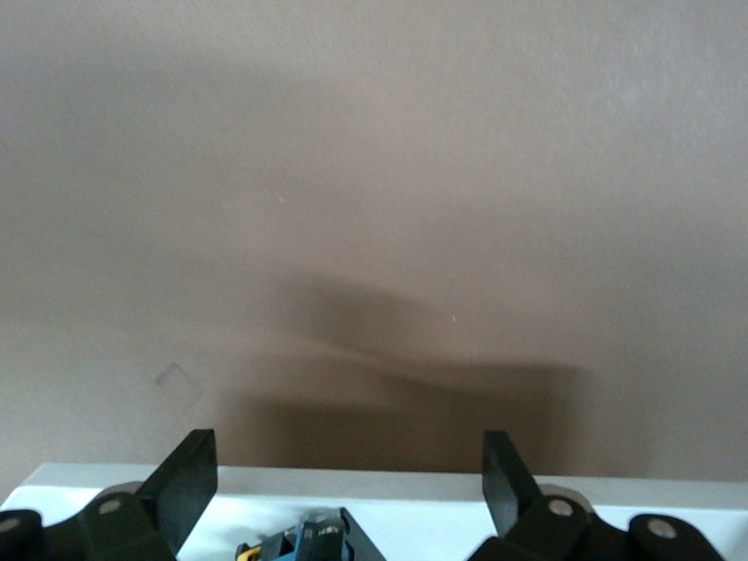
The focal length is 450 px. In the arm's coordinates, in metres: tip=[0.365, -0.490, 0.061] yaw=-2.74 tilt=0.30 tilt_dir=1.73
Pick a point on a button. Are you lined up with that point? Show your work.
Button: at (310, 541)
Going straight down, the gripper lands at: (367, 355)
Offset right in the image: about -0.015 m
Offset up in the image: about -0.030 m
Image right, in the arm's axes = (cos(yaw), sin(yaw)) = (cos(-2.74), sin(-2.74)) = (-0.920, -0.391)
Image up, in the arm's axes = (-sin(yaw), cos(yaw)) = (0.391, -0.920)
Move = offset right * image right + offset up * image up = -0.015 * (-0.920, -0.391) + (-0.030) * (0.391, -0.920) = (0.002, 0.033) m
New position = tip + move = (0.365, -0.490) + (0.002, 0.033) = (0.367, -0.457) m
Distance to move = sqrt(0.002^2 + 0.033^2) = 0.033 m
Lined up (within 0.02 m)? 0.033 >= 0.02, so no
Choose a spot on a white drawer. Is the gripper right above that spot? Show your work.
White drawer: at (374, 482)
Going straight down, the gripper lands at: (367, 355)
Offset right in the image: about 0.009 m
Offset up in the image: about -0.016 m
Image right, in the arm's axes = (cos(yaw), sin(yaw)) = (cos(-2.74), sin(-2.74)) = (-0.920, -0.391)
Image up, in the arm's axes = (-sin(yaw), cos(yaw)) = (0.391, -0.920)
Move = offset right * image right + offset up * image up = 0.009 * (-0.920, -0.391) + (-0.016) * (0.391, -0.920) = (-0.015, 0.011) m
New position = tip + move = (0.365, -0.490) + (-0.015, 0.011) = (0.350, -0.479) m
Distance to move = sqrt((-0.015)^2 + 0.011^2) = 0.019 m
Lined up (within 0.02 m)? 0.019 < 0.02, so yes
